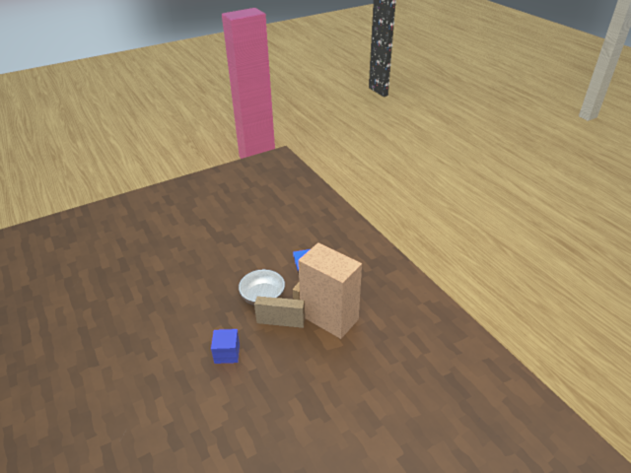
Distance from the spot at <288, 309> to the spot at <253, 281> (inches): 6 inches
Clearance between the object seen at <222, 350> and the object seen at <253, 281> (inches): 3 inches
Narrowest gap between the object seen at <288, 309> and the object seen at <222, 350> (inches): 2 inches
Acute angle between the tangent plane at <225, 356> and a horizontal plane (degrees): 90°
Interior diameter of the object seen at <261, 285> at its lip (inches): 3 inches
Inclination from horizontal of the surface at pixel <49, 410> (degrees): 0°
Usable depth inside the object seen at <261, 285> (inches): 1 inch
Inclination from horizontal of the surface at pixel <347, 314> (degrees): 90°
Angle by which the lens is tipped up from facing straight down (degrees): 50°
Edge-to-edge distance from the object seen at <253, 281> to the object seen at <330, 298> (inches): 2 inches
